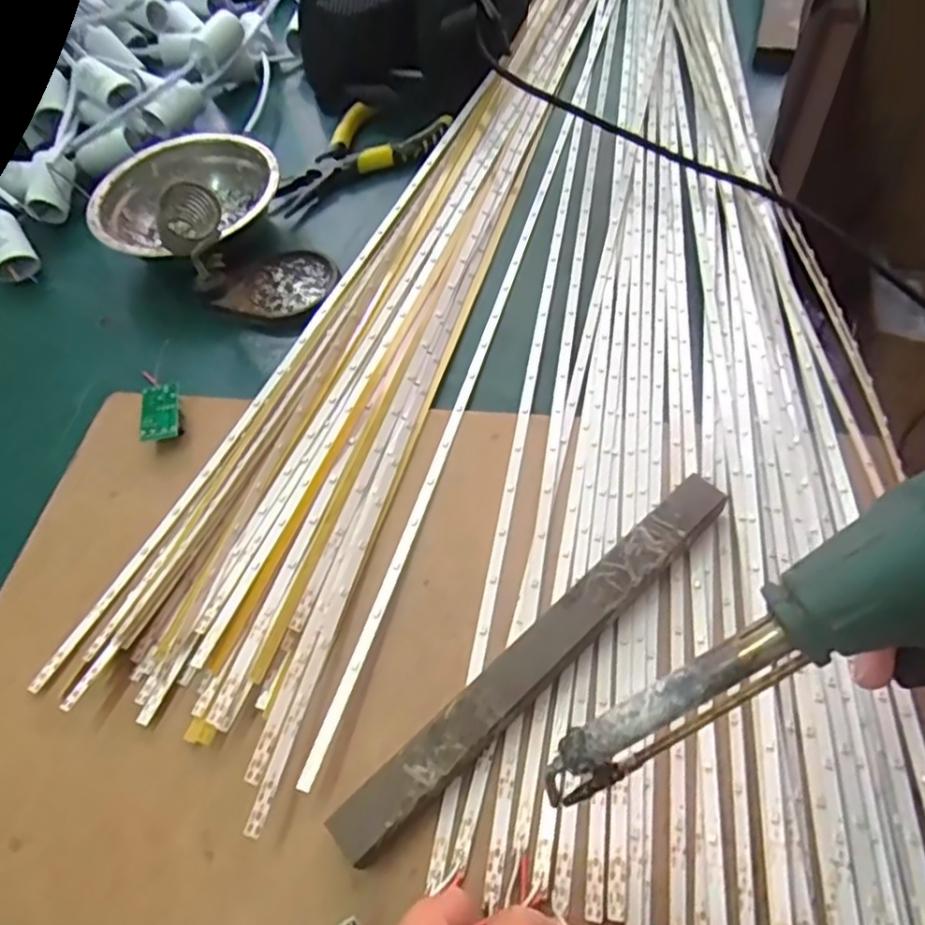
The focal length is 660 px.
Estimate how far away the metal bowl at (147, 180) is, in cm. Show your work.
Endpoints: (85, 222), (278, 163)
Physical span ≈ 14.0 cm
Apparent span = √((278 - 85)² + (222 - 163)²) = 202 px
Distance from the camera = focal length × physical span / apparent span = 660 × 14.0 / 202 = 45.7 cm
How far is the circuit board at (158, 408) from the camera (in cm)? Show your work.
Endpoints: (161, 383), (161, 442)
Physical span ≈ 3.3 cm
Apparent span = 442 - 383 = 59 px
Distance from the camera = focal length × physical span / apparent span = 660 × 3.3 / 59 = 36.9 cm
